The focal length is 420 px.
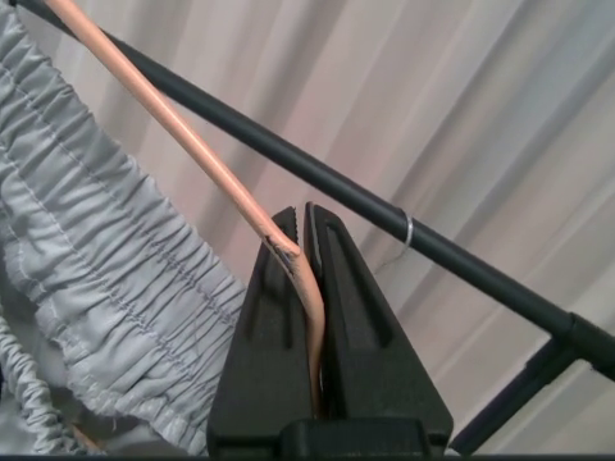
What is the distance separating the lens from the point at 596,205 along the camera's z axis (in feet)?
3.183

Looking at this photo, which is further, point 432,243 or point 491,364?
point 491,364

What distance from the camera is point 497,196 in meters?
1.010

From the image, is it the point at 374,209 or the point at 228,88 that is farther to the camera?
the point at 228,88

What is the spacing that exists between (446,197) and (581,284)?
0.357 m

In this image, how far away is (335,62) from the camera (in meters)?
1.045

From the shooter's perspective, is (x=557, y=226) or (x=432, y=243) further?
(x=557, y=226)

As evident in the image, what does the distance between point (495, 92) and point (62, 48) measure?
4.184 feet

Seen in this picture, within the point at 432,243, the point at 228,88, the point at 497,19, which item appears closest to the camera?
the point at 432,243

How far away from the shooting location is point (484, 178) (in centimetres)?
100.8

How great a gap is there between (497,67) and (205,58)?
734 mm

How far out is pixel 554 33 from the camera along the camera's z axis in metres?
0.910

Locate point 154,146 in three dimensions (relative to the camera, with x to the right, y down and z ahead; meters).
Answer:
(-0.477, -0.260, 1.253)

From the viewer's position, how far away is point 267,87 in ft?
3.601

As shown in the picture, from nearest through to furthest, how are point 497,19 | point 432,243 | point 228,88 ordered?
point 432,243
point 497,19
point 228,88

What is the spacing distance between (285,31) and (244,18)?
0.125 metres

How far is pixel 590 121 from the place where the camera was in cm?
93.5

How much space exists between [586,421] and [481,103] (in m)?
0.814

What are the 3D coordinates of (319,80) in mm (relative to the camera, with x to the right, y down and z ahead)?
(27, -382, 1068)

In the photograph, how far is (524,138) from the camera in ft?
3.181

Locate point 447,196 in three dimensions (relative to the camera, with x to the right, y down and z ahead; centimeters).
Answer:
(33.4, -8.1, 104.3)

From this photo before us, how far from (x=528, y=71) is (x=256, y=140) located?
0.779 m

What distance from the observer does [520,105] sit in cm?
95.6
